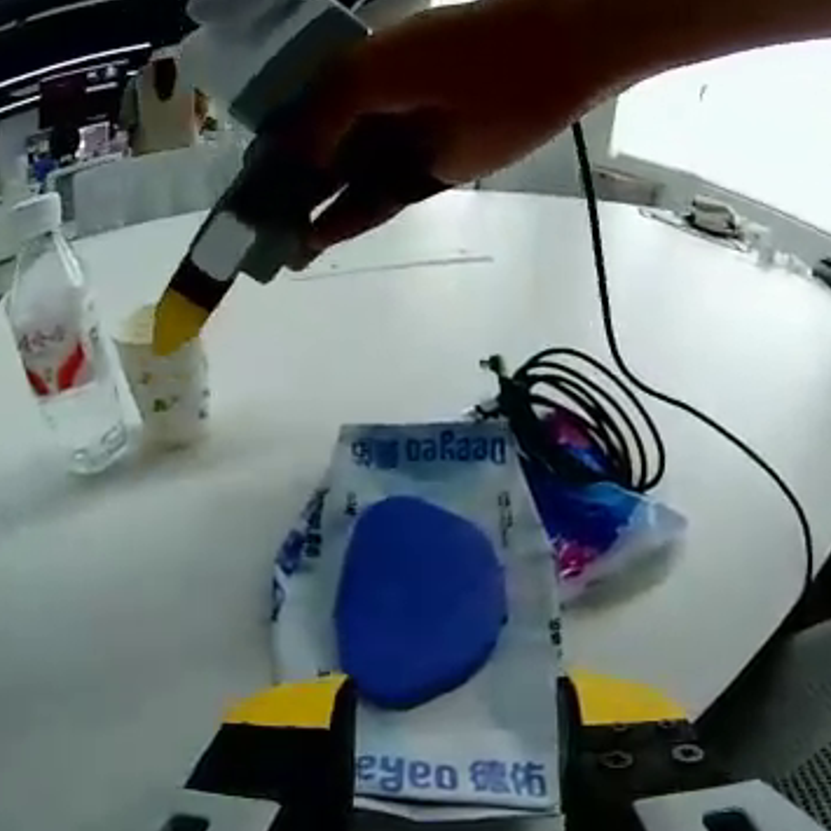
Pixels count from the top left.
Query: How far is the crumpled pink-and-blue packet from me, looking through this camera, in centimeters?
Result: 23.5 cm
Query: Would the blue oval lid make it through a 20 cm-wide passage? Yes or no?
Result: Yes
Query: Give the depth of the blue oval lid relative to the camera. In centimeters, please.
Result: 21.0 cm
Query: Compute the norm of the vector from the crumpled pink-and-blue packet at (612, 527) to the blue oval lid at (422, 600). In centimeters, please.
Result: 9.9 cm
